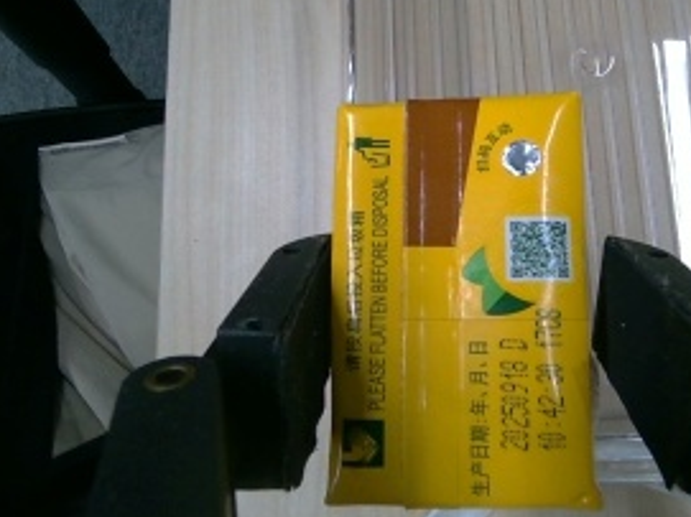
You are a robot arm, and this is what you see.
Question: Tell me if the yellow drink carton would slide into a 1.6 cm opening without touching the sides. Answer in JSON.
Answer: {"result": false}

Question: What's the span of the yellow drink carton along its longest direction in cm? Answer in JSON.
Answer: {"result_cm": 6.1}

